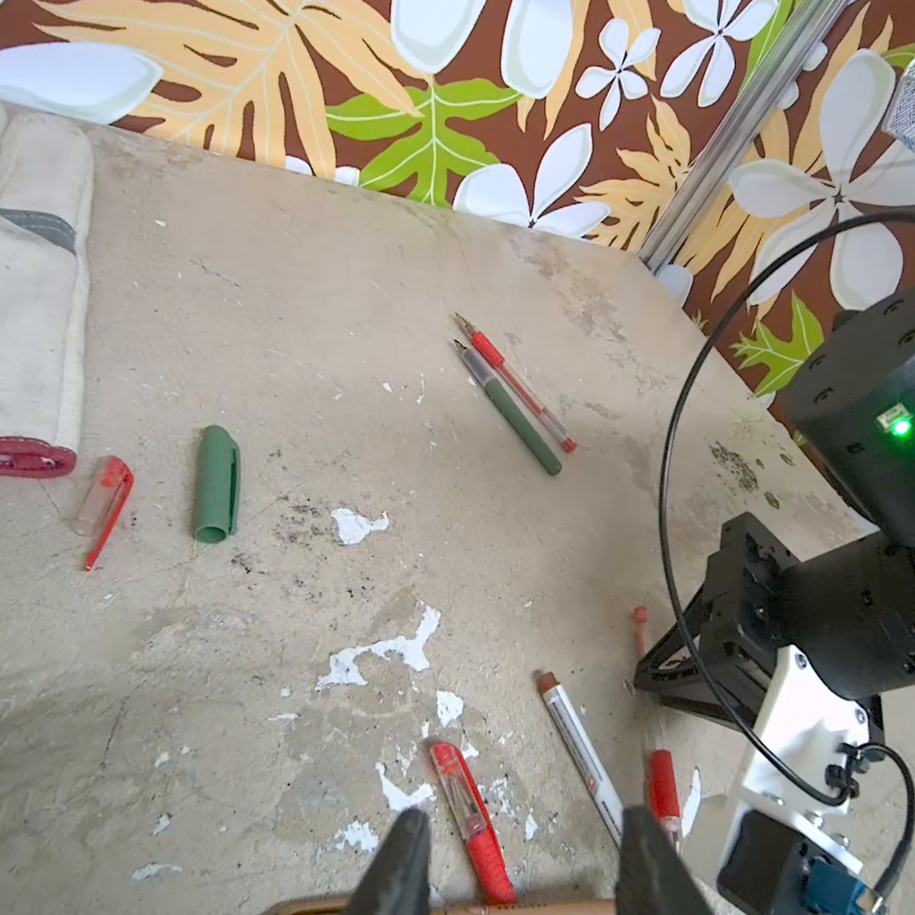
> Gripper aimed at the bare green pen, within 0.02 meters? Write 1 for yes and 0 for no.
0
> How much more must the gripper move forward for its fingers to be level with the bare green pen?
0.366 meters.
